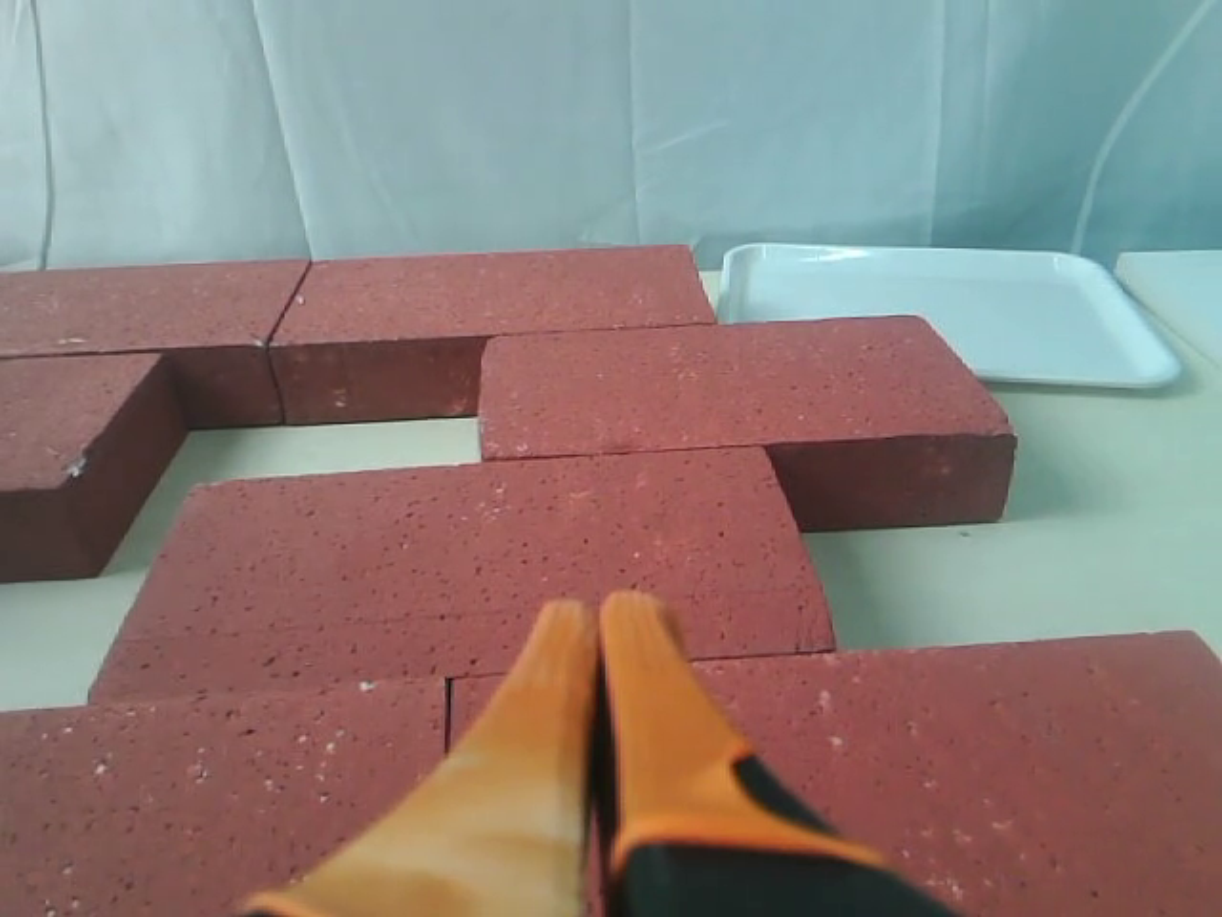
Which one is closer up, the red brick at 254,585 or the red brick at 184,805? The red brick at 184,805
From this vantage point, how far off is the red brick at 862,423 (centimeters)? Around 41.4 cm
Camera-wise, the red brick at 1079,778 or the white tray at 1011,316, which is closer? The red brick
